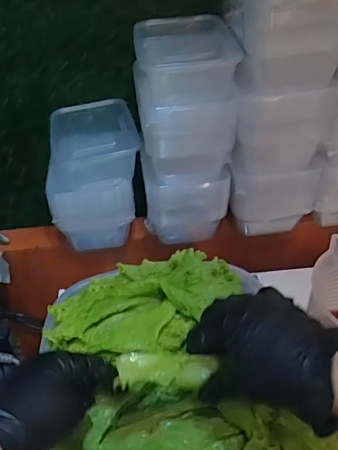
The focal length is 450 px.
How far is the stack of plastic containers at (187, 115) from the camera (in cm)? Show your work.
Endpoints: (181, 17), (201, 241)
True span ≈ 32.4 cm
Span in pixels = √((201 - 181)² + (241 - 17)²) = 225 px
Distance = focal length × true span / span in pixels = 450 × 32.4 / 225 = 64.8 cm
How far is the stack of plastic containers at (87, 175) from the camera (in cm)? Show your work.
Endpoints: (98, 101), (87, 250)
True span ≈ 22.8 cm
Span in pixels = √((98 - 87)² + (250 - 101)²) = 149 px
Distance = focal length × true span / span in pixels = 450 × 22.8 / 149 = 68.9 cm
